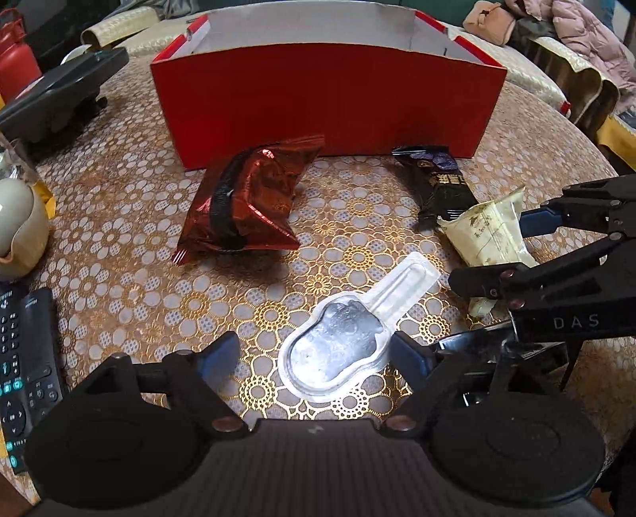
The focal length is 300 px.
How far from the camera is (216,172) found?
0.556 feet

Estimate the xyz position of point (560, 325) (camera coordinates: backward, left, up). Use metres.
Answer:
(-0.080, -0.091, -0.022)

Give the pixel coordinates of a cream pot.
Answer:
(20,223)

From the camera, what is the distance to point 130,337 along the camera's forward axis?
0.159 m

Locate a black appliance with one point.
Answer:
(60,92)

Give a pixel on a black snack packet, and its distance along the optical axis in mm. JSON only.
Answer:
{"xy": [441, 187], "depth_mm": 191}

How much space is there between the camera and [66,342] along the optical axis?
0.500 ft

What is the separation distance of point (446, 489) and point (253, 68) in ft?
0.728

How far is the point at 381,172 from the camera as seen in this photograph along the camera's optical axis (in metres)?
0.239

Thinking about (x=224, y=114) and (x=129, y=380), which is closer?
(x=129, y=380)

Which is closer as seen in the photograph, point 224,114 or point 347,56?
point 347,56

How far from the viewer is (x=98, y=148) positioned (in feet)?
0.900

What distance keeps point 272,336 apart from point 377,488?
128 mm

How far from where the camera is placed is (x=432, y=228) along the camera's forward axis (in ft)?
0.679

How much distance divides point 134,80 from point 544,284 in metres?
0.621

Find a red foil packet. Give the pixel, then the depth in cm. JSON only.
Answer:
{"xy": [247, 207], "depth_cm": 14.8}

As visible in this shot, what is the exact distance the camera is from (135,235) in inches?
7.94

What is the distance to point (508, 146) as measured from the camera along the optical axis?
0.279m

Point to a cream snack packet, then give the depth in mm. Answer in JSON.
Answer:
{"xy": [489, 235], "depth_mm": 155}

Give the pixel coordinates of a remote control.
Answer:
(24, 366)

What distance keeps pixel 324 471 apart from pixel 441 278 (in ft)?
0.538

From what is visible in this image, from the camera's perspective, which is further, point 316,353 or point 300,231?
point 300,231

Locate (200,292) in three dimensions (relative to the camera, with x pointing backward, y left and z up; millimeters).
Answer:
(-178, 71, -17)
